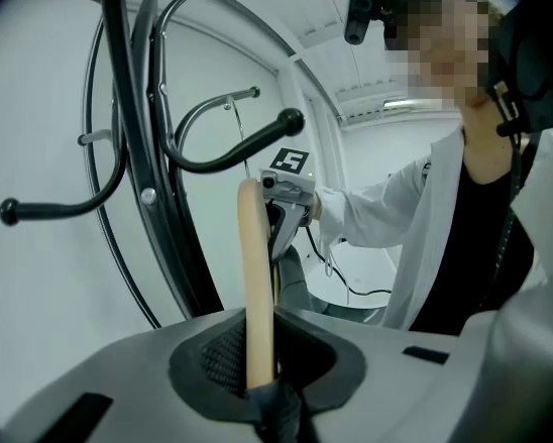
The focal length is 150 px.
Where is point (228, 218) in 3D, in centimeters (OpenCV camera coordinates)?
(-27.2, -1.9, 83.9)

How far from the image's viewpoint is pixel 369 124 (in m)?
3.559

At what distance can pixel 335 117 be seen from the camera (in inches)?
132.53

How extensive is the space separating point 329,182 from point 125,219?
2.629 meters

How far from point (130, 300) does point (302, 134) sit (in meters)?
1.820

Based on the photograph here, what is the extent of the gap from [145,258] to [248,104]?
1.223m

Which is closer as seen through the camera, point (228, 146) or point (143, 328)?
point (143, 328)

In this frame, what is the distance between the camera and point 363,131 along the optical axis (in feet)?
12.100

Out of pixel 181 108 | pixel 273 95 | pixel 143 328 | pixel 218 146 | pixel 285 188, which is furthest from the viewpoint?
pixel 273 95

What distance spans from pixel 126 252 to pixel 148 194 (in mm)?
545

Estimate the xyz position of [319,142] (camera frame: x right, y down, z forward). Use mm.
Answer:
(716, -1298, 2369)

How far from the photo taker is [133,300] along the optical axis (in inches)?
14.41

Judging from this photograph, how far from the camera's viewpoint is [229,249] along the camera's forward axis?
0.829 m

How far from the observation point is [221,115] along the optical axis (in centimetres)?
80.4

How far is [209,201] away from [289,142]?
3.792 ft

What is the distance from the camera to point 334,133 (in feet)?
9.376

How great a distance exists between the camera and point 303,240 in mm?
1631

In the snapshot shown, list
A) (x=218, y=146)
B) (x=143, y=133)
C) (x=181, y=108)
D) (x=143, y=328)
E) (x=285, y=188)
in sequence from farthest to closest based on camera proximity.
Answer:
(x=218, y=146), (x=181, y=108), (x=143, y=328), (x=285, y=188), (x=143, y=133)

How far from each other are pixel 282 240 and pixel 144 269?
58.9cm

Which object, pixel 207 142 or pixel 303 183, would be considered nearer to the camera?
pixel 303 183

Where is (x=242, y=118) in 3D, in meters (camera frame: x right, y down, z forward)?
(-0.223, -0.733, 0.960)

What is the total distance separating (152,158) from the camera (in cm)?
9.6

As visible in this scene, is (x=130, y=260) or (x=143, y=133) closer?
(x=143, y=133)
